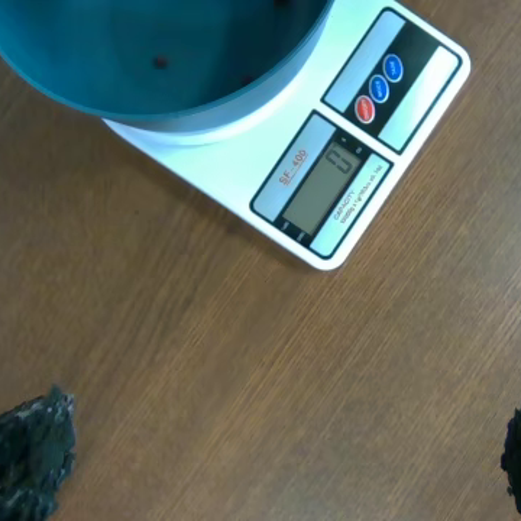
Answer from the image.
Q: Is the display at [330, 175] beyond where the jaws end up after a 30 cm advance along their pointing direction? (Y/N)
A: N
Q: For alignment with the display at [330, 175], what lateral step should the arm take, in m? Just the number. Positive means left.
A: -0.019
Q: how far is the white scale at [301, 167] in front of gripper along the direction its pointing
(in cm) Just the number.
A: 19.4
